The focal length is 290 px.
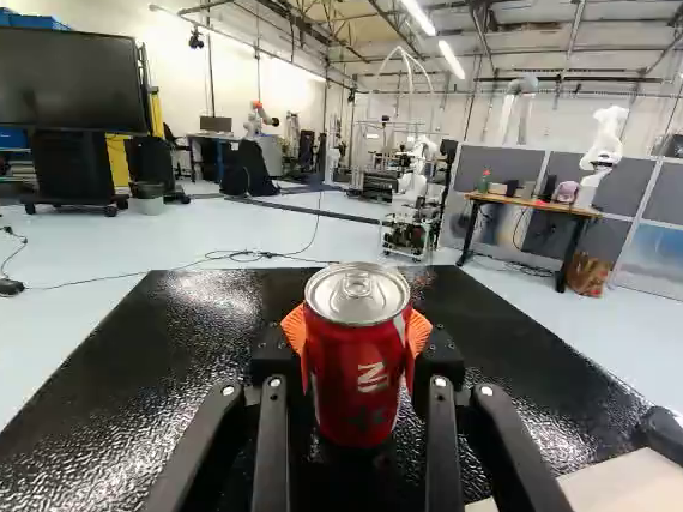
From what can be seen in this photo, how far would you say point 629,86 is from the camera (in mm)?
5658

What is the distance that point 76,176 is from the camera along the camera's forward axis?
133.38 inches

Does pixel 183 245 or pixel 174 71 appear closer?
pixel 183 245

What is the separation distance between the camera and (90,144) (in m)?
3.280

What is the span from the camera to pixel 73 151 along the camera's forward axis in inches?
129.07

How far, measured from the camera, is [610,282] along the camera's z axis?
2.632m

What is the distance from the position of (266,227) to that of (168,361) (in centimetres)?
350.0

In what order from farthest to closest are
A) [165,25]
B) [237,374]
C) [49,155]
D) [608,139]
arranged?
[165,25], [49,155], [608,139], [237,374]

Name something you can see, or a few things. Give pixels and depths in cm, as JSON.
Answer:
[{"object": "red soda can", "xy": [357, 379], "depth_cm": 15.6}]

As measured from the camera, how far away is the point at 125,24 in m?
5.051

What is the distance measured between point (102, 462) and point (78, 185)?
4414mm

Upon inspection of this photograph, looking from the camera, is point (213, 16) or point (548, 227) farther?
point (213, 16)

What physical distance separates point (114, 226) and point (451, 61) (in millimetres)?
6520

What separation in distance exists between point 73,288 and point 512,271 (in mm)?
3563

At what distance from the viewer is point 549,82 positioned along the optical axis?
6.414 metres

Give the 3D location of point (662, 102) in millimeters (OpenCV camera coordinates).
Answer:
(6559, -3162, 5314)

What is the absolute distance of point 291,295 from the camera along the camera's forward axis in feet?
1.254

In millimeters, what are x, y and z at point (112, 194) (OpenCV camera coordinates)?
(-2735, -723, 3596)
